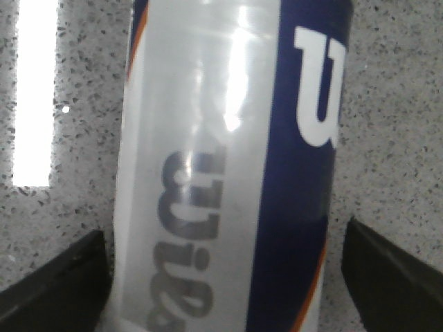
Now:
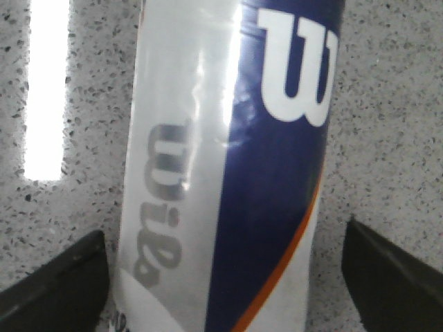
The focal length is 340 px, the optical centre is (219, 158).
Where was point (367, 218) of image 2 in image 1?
hidden
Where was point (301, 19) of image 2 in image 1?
moved
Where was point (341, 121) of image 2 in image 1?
hidden
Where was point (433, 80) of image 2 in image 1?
[425, 86]
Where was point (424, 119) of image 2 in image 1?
[416, 127]
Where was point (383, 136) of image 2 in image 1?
[373, 146]
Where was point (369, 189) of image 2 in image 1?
[359, 202]
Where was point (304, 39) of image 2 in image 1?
moved
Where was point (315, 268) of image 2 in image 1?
hidden
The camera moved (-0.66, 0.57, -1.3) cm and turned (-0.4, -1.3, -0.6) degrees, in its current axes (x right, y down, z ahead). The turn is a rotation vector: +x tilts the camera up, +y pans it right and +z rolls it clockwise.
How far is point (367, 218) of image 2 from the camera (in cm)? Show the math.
In image 1: hidden, so can't triangulate
Depth by eye ≈ 19.4 cm
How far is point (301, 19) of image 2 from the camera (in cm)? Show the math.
In image 1: it moved, so can't triangulate
Depth by eye ≈ 9.1 cm
